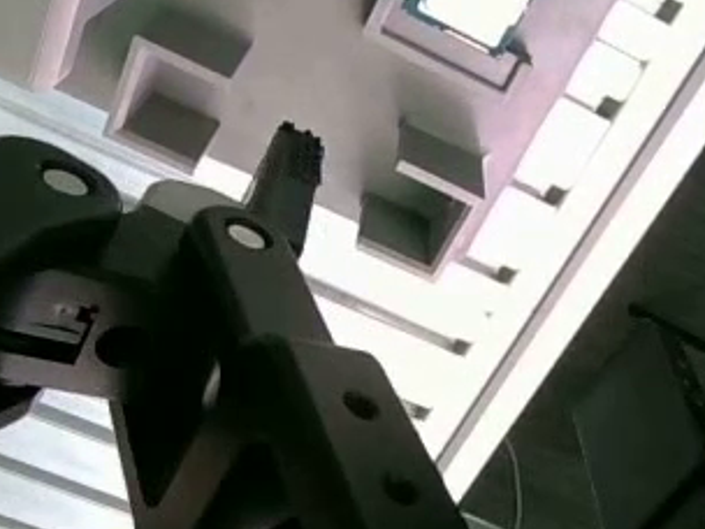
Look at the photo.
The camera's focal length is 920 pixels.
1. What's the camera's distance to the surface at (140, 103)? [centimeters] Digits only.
33.0
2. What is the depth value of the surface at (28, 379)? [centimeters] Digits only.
11.1
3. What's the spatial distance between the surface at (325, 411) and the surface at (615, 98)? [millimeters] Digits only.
287
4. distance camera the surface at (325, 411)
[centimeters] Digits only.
8.6
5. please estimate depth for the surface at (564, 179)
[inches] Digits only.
14.2
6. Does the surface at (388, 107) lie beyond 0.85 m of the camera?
No
